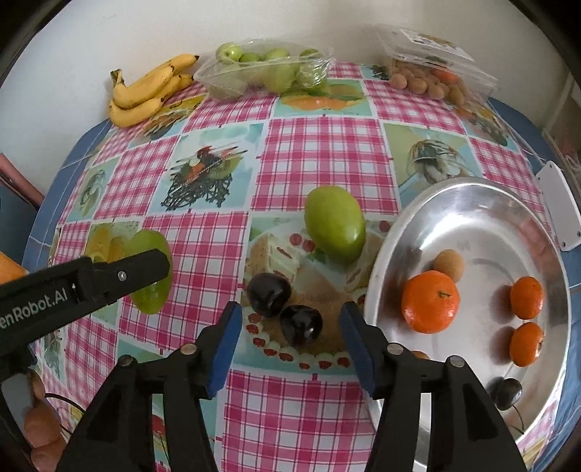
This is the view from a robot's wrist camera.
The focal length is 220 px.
the surface at x=289, y=169–the surface at x=211, y=115 distance (mm) = 160
3D dist the surface at x=394, y=73 to the surface at x=284, y=287 (mm) = 332
measured depth of the surface at x=296, y=339 (mm) = 125
the surface at x=208, y=153 distance to camera (mm) = 220
viewer distance to the surface at x=394, y=73 (mm) = 222
the surface at x=289, y=169 observed depth (mm) = 193
sensor-to-surface at x=284, y=287 distance (mm) = 137
